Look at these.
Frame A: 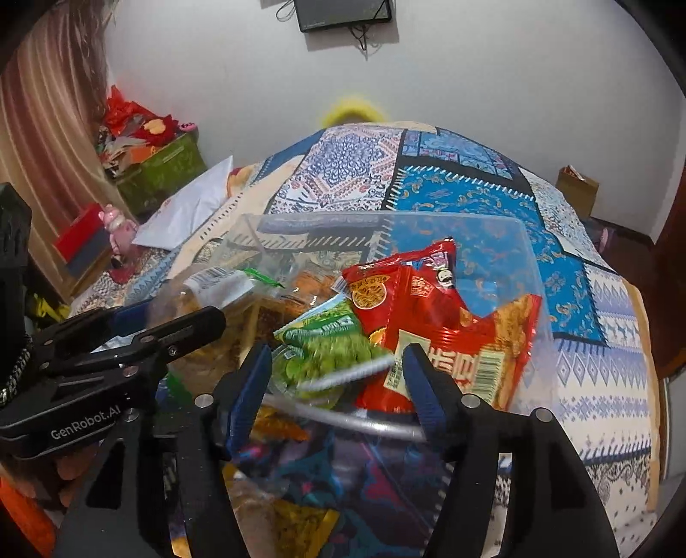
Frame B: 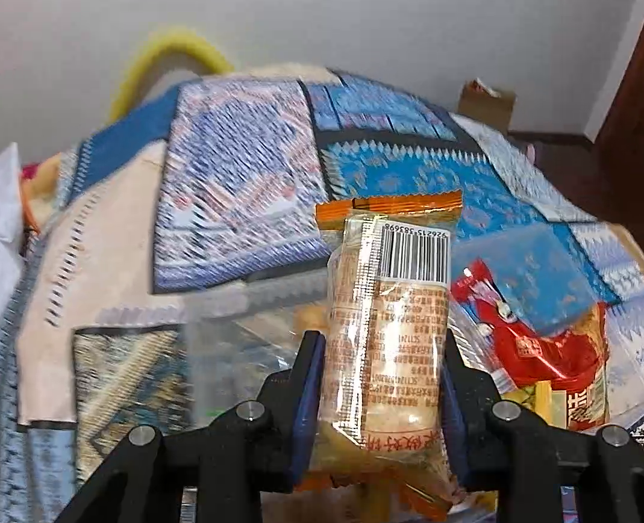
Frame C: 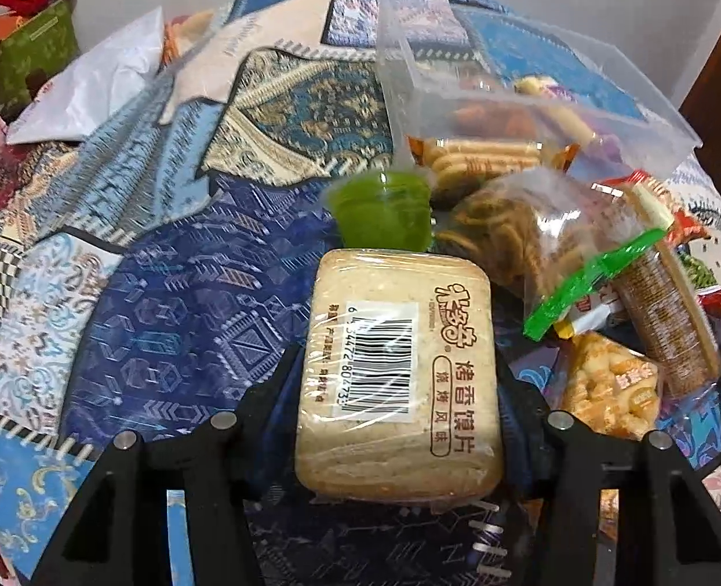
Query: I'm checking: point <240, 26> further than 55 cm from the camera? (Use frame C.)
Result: no
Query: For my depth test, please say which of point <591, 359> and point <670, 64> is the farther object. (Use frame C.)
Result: point <670, 64>
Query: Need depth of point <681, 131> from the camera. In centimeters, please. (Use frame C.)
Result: about 18.4 cm
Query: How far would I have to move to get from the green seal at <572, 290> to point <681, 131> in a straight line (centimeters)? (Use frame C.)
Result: about 24.6 cm
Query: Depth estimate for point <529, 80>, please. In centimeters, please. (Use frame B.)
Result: about 136.6 cm
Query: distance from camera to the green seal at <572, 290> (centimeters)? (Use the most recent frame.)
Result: about 11.1 cm
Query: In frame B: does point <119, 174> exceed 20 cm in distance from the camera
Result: yes
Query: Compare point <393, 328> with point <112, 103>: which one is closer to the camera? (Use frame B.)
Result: point <393, 328>
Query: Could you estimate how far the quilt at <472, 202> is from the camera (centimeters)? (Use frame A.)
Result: about 30.2 cm
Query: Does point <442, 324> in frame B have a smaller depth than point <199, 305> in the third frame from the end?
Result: yes
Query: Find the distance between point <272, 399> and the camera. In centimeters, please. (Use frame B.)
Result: about 8.4 cm
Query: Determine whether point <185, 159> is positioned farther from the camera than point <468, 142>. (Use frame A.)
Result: yes
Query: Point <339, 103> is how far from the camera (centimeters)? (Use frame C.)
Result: about 26.0 cm
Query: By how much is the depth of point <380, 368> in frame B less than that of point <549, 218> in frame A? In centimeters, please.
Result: 18.8 cm
